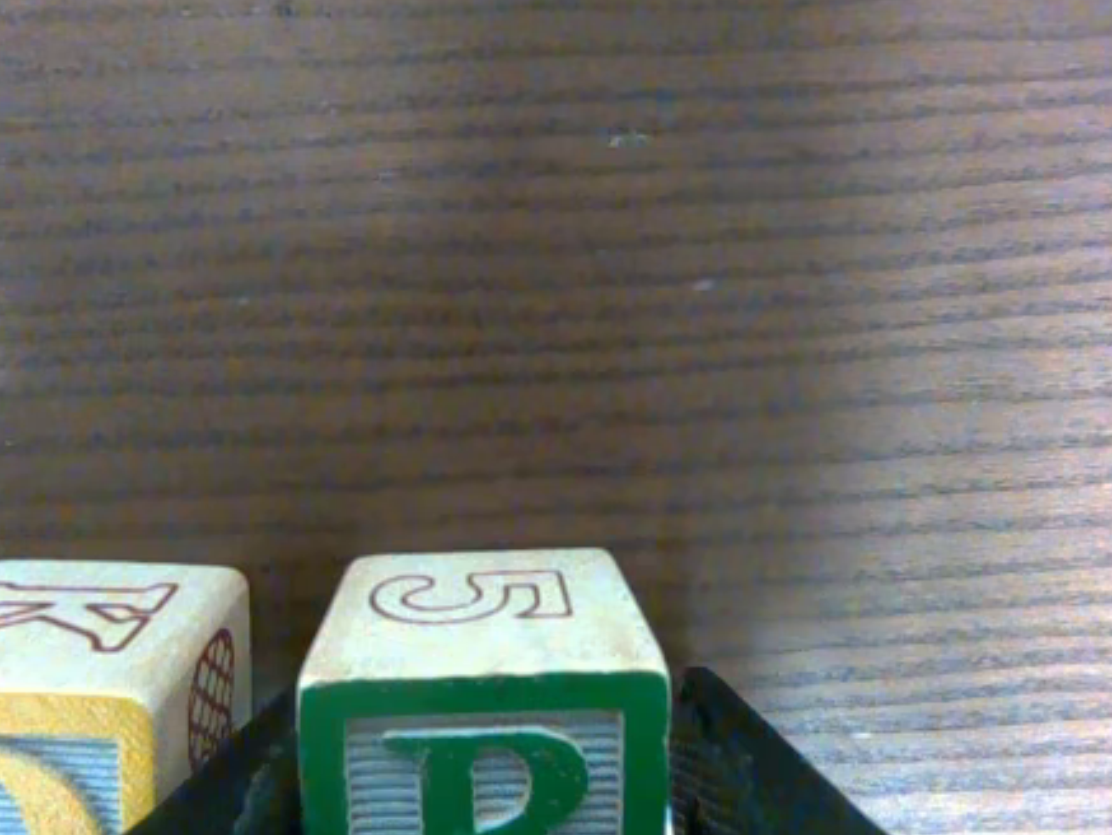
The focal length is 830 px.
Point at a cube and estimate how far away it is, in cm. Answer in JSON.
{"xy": [484, 675], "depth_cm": 6.7}
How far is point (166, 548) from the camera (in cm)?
9.3
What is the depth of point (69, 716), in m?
0.064
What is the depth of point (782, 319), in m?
0.092
